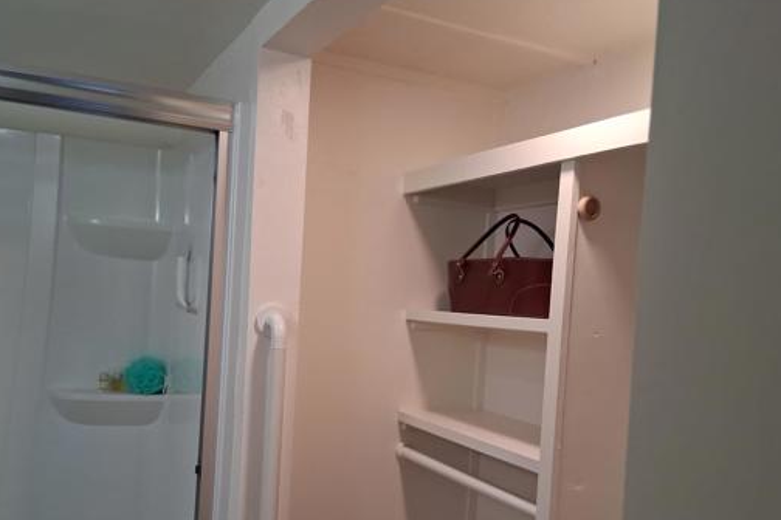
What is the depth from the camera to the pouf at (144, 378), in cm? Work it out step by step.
Edges: (121, 375), (167, 375)
Actual span across the view ~ 15.2 cm
Span in pixels = 167 - 121 = 46 px
Focal length ~ 740 px
Distance from the camera = focal length * actual span / span in pixels = 740 * 15.2 / 46 = 244.5 cm
